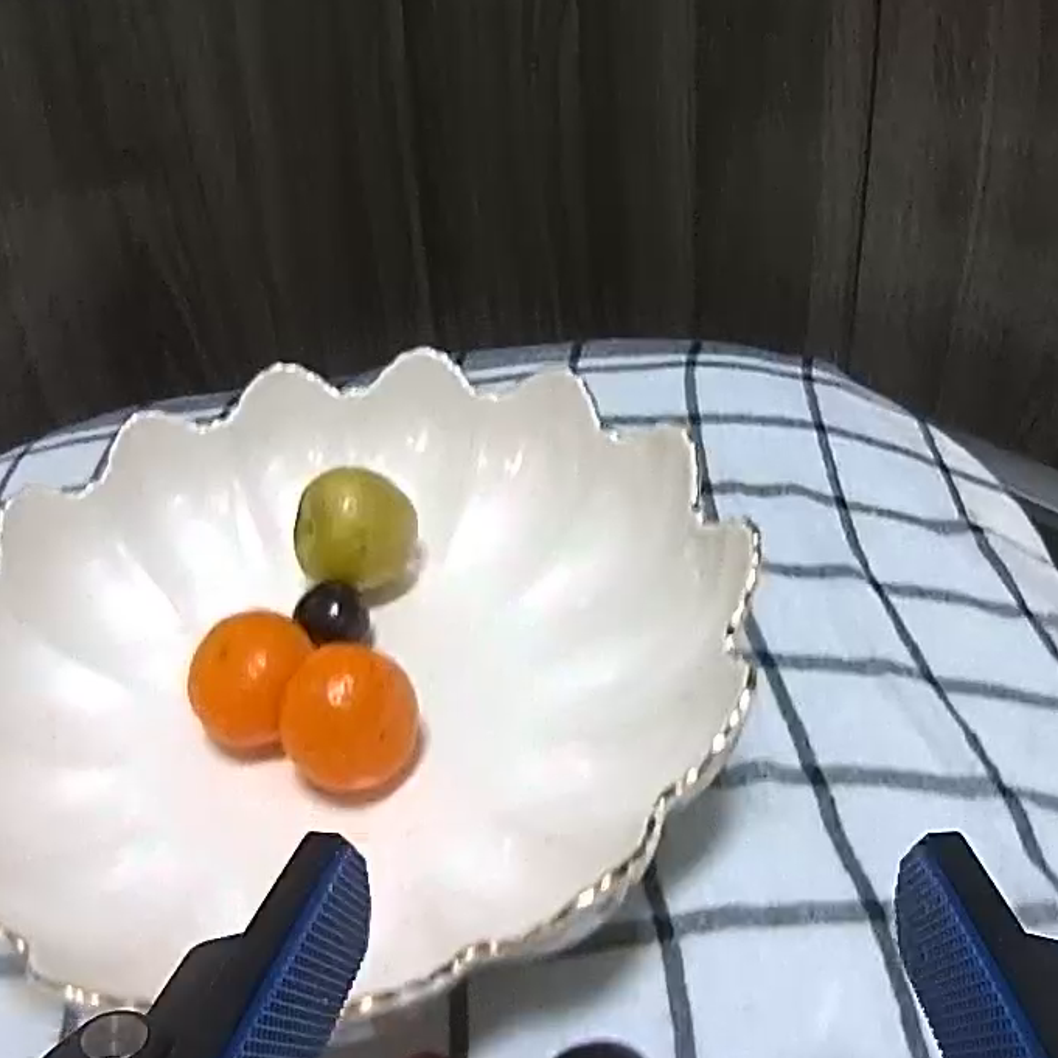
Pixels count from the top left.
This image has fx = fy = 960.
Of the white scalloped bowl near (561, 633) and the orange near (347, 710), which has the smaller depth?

the orange

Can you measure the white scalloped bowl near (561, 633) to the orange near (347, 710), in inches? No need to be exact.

4in

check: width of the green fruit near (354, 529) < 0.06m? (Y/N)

Y

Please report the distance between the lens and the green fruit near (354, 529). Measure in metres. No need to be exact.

0.33m

